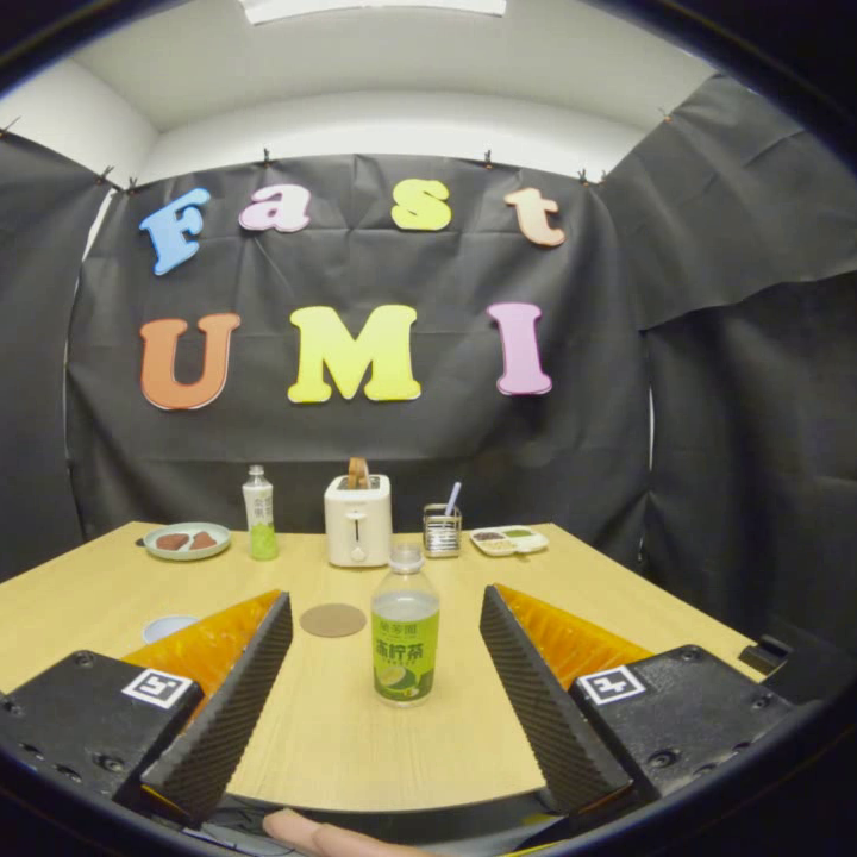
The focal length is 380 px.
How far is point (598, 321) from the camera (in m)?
1.001
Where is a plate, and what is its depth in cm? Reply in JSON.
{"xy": [191, 527], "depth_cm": 81.2}
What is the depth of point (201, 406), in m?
0.928
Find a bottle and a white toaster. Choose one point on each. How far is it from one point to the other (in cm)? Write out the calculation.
Bottle: pixel (407, 605), depth ≈ 27.4 cm
White toaster: pixel (360, 521), depth ≈ 67.5 cm
Difference in the image plane ≈ 7.2 cm
Depth difference = 67.5 − 27.4 = 40.1 cm
Total distance = √(difference in the image plane² + depth difference²) = √(7.2² + 40.1²) = 40.7 cm
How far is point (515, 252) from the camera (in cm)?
100.1
